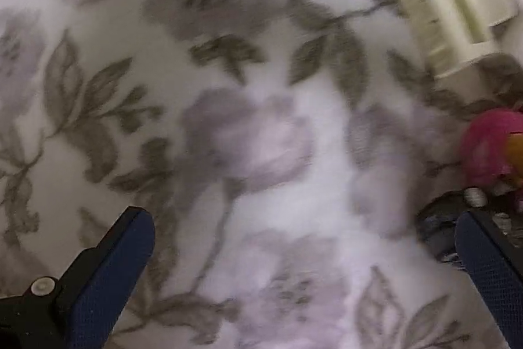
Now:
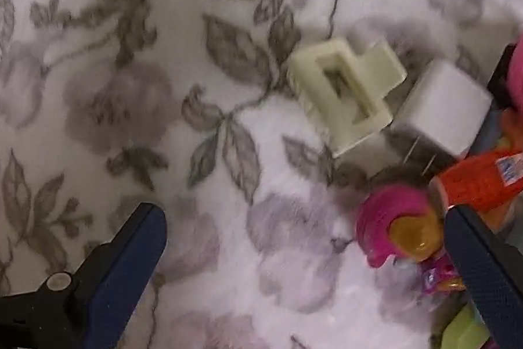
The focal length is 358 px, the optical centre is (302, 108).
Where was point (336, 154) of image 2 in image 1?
[439, 76]
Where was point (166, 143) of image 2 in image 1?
[266, 36]
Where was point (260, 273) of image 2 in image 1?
[353, 189]
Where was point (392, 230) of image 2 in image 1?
[505, 147]
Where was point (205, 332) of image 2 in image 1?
[279, 256]
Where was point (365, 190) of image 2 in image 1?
[461, 116]
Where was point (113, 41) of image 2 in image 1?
out of view
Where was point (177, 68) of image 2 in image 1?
out of view
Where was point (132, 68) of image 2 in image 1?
out of view
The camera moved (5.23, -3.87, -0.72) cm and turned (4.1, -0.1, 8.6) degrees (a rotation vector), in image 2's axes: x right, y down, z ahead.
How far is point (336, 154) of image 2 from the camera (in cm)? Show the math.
Match in image 1: (439, 76)
Lens distortion: too large to triangulate
Estimated depth ≈ 18.5 cm
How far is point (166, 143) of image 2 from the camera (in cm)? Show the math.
Match in image 1: (266, 36)
Lens distortion: too large to triangulate
Estimated depth ≈ 18.3 cm
